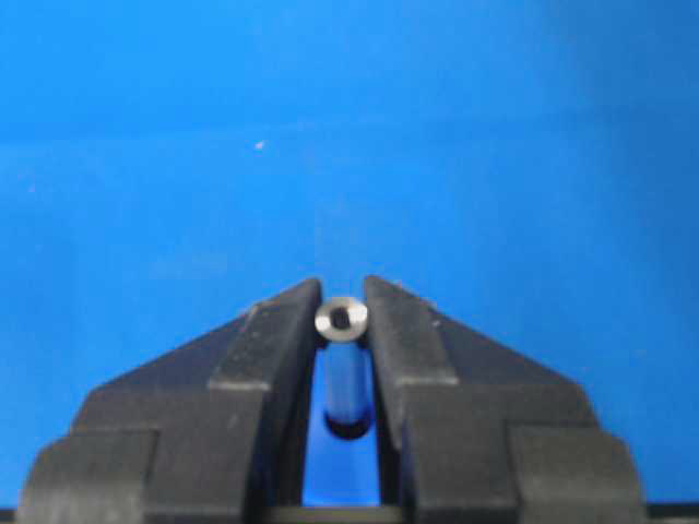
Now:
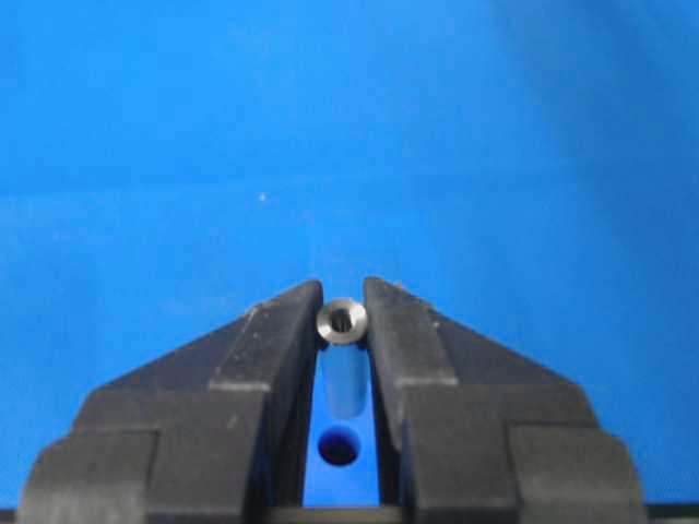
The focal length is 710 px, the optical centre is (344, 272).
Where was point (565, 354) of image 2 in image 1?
[600, 289]
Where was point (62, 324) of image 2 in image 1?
[34, 263]
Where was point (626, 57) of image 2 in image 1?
out of view
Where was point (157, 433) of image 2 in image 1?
on the gripper
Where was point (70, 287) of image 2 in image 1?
[42, 222]
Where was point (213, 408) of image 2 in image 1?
on the gripper
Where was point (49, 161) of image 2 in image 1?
[17, 82]
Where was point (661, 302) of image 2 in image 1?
out of view
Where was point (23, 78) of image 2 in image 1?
out of view
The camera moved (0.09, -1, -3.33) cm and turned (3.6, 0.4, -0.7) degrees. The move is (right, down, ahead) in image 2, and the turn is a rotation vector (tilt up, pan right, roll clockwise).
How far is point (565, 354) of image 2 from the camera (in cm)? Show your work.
Same point in image 1: (600, 289)
Lens distortion: small
Corrected for the turn = (600, 289) rotated by (-3.6, -0.4, 0.7) degrees = (595, 337)
Parallax in x = 595 - 565 = 30 px
Pixels from centre = 595 - 344 = 251 px
Depth = (focal length × move right - pixels from centre × move ahead) / parallax = (710 × 0.09 - 251 × (-3.33)) / 30 = (63.9 - (-835.83)) / 30 = 899.73 / 30 = 30.0 cm
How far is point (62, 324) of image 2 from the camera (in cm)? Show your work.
Same point in image 1: (34, 263)
Lens distortion: small
Corrected for the turn = (34, 263) rotated by (-3.6, -0.4, 0.7) degrees = (28, 304)
Parallax in x = 28 - 62 = -34 px
Pixels from centre = 28 - 344 = -316 px
Depth = (focal length × move right - pixels from centre × move ahead) / parallax = (710 × 0.09 - (-316) × (-3.33)) / (-34) = (63.9 - 1052.28) / (-34) = -988.38 / (-34) = 29.1 cm
